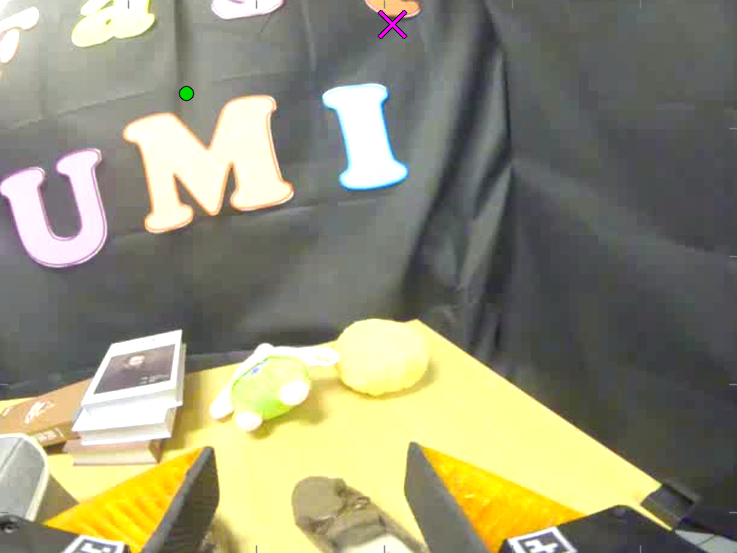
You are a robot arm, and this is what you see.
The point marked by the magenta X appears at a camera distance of 952 millimetres.
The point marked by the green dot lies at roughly 837 millimetres from the camera.
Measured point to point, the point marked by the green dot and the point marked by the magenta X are 638 millimetres apart.
